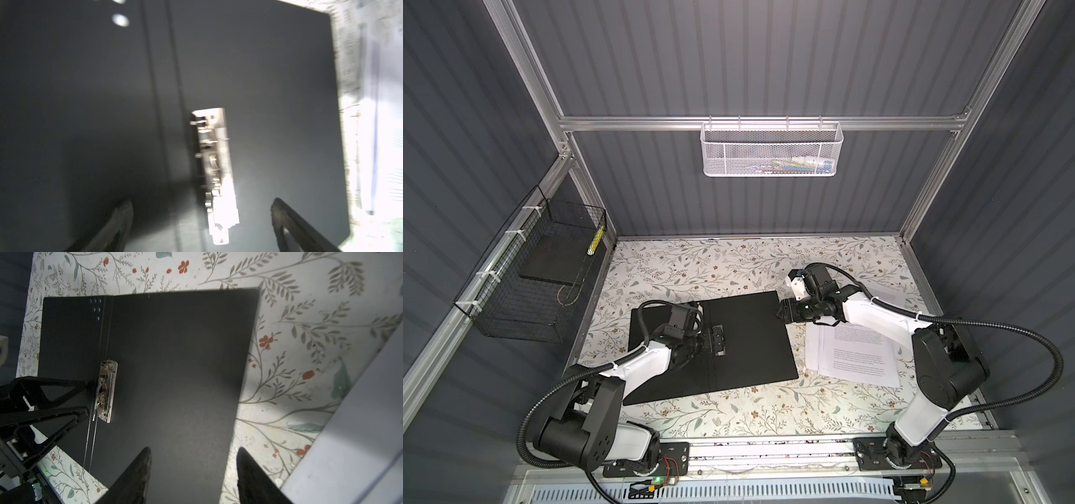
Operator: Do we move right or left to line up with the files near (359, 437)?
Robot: Right
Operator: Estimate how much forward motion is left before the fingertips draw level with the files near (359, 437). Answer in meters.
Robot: About 0.02 meters
